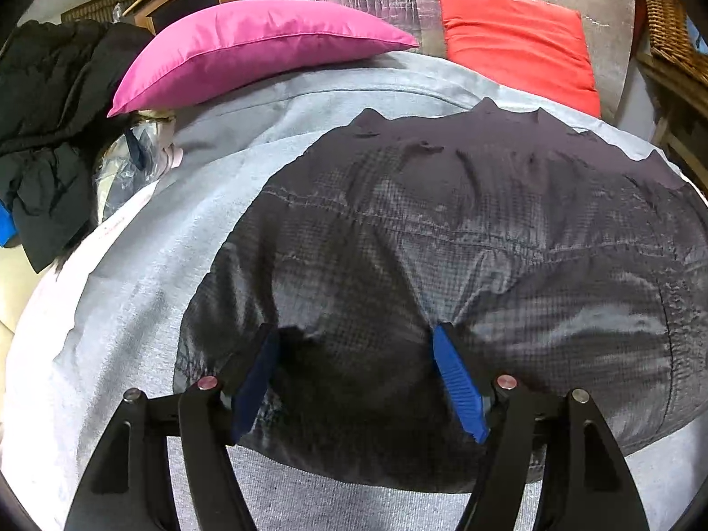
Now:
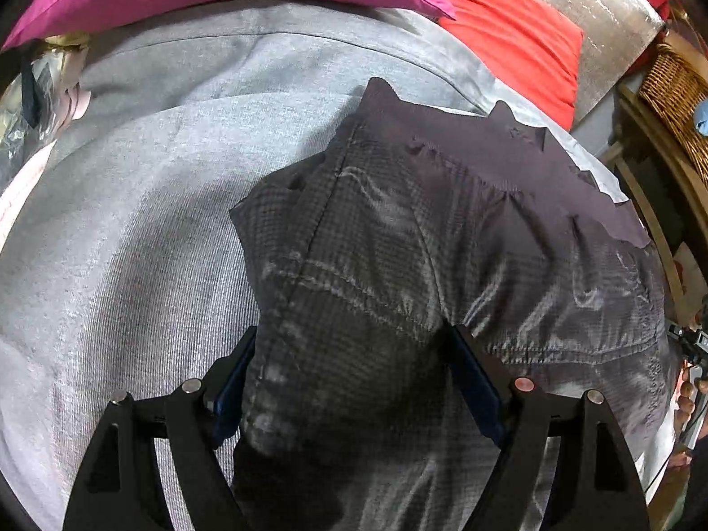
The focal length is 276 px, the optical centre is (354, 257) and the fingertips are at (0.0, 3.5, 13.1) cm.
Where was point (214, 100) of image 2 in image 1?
[264, 144]
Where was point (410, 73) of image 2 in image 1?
[399, 99]
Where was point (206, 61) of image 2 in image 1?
[258, 122]
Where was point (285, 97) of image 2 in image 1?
[309, 135]
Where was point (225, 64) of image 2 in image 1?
[271, 122]
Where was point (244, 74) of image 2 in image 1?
[282, 125]
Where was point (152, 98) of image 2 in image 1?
[227, 151]
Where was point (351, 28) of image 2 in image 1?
[349, 79]
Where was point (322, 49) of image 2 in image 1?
[330, 99]
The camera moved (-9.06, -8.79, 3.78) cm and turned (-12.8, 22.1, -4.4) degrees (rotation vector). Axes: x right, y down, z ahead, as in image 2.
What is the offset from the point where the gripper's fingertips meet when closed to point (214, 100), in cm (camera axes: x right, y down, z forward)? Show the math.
Match in image 1: (264, 144)
Lens distortion: too large to triangulate
Depth ~ 17.1 cm
Right of the camera ~ -11.0 cm
Down from the camera ~ -12.3 cm
From the fingertips = (right, down, depth) - fingertips = (-11.0, -12.3, 17.1) - (0.0, 3.5, 13.1) = (-11.0, -15.8, 4.0) cm
Between the fingers? no
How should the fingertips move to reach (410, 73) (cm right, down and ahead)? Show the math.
Match in image 1: (399, 99)
Lens distortion: significant, but it mostly cancels in the depth
Corrected for the turn = (399, 99) rotated by (12.8, -22.1, 4.4) degrees = (306, 3)
Disparity in x = 306 - 410 = -104 px
Pixels from centre = 306 - 354 = -48 px
Depth = (focal length * move right - pixels from centre * move ahead) / disparity = (276 * (-9.06) - (-48) * 3.78) / (-104) = (-2500.56 - (-181.44)) / (-104) = -2319.12 / (-104) = 22.3 cm
Right of the camera ~ 5.5 cm
Down from the camera ~ -18.0 cm
From the fingertips = (right, down, depth) - fingertips = (5.5, -18.0, 22.3) - (0.0, 3.5, 13.1) = (5.5, -21.5, 9.2) cm
Between the fingers? no
